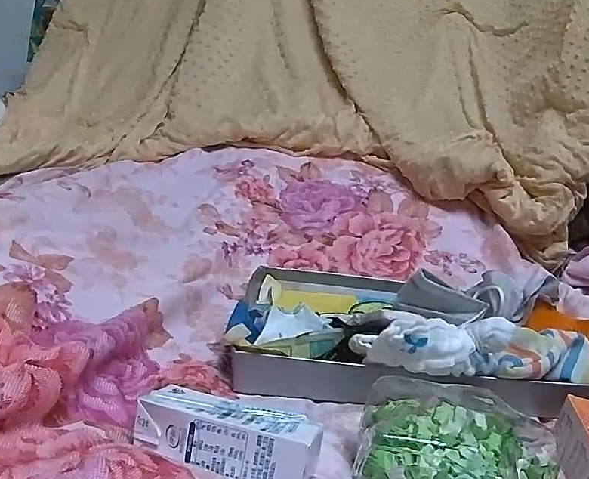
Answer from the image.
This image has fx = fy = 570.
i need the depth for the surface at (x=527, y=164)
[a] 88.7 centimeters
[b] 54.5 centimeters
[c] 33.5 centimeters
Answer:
a
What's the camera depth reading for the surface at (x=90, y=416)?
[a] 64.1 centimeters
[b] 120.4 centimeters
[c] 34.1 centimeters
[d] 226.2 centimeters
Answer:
c
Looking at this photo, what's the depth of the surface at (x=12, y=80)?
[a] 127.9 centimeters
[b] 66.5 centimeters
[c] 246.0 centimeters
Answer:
a
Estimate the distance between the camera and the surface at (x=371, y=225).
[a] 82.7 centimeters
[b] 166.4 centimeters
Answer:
a
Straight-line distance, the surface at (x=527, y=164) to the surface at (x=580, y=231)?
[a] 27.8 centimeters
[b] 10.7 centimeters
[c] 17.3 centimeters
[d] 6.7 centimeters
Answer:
c
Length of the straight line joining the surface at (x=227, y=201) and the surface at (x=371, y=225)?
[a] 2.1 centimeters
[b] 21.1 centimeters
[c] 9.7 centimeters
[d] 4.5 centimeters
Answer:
b
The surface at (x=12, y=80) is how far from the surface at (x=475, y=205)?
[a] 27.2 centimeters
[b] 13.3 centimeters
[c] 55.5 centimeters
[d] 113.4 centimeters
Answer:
d
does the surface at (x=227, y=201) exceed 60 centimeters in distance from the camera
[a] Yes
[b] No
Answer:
a
